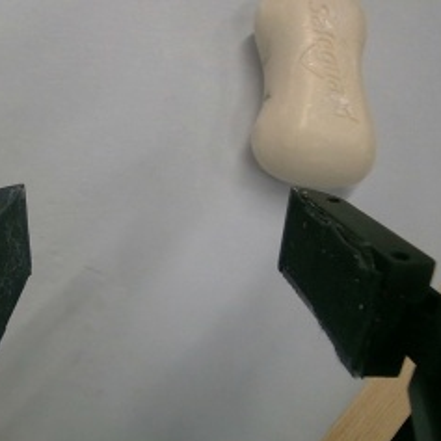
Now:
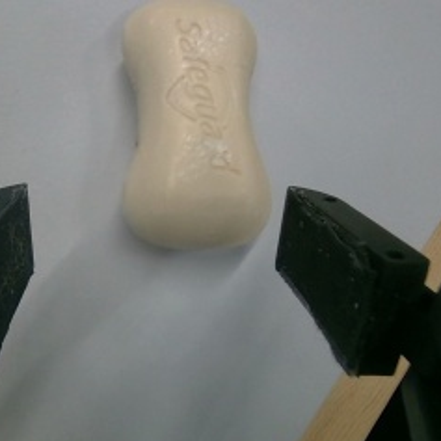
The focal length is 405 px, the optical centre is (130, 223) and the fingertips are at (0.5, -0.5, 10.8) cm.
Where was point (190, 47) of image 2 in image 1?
[319, 23]
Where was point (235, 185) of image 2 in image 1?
[354, 130]
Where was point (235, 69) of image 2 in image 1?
[354, 43]
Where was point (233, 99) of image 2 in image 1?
[353, 66]
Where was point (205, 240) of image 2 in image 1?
[323, 175]
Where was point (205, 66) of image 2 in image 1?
[331, 38]
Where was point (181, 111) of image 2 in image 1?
[312, 70]
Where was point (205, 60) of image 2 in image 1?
[331, 33]
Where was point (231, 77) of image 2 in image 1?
[351, 49]
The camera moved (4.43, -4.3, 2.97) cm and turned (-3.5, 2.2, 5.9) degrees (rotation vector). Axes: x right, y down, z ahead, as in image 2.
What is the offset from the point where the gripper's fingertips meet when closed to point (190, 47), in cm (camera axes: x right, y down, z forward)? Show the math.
In image 1: (319, 23)
Lens distortion: small
Corrected for the turn = (319, 23) rotated by (3.5, -2.2, -5.9) degrees = (283, -23)
Parallax in x = 283 - 190 = 93 px
Pixels from centre = 283 - 130 = 153 px
Depth = (focal length * move right - pixels from centre * move ahead) / parallax = (405 * 4.43 - 153 * 2.97) / 93 = (1794.15 - 454.41) / 93 = 1339.74 / 93 = 14.4 cm
Right of the camera = (x - centre x) * depth / focal length = (190 - 130) * 14.4 / 405 = 2.1 cm
Down from the camera = (y - centre y) * depth / focal length = (47 - 223) * 14.4 / 405 = -6.3 cm
From the fingertips = (right, down, depth) - fingertips = (2.1, -6.3, 14.4) - (0.5, -0.5, 10.8) = (1.6, -5.8, 3.6) cm
Between the fingers? no
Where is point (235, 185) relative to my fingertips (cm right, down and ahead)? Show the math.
In image 1: (354, 130)
Lens distortion: small
Corrected for the turn = (354, 130) rotated by (3.5, -2.2, -5.9) degrees = (326, 84)
Parallax in y = 84 - 185 = -101 px
Pixels from centre = 84 - 223 = -139 px
Depth = (focal length * move down - pixels from centre * move ahead) / parallax = (405 * (-4.3) - (-139) * 2.97) / (-101) = (-1741.5 - (-412.83)) / (-101) = -1328.67 / (-101) = 13.2 cm
Right of the camera = (x - centre x) * depth / focal length = (235 - 130) * 13.2 / 405 = 3.4 cm
Down from the camera = (y - centre y) * depth / focal length = (185 - 223) * 13.2 / 405 = -1.2 cm
From the fingertips = (right, down, depth) - fingertips = (3.4, -1.2, 13.2) - (0.5, -0.5, 10.8) = (2.9, -0.7, 2.4) cm
Between the fingers? no
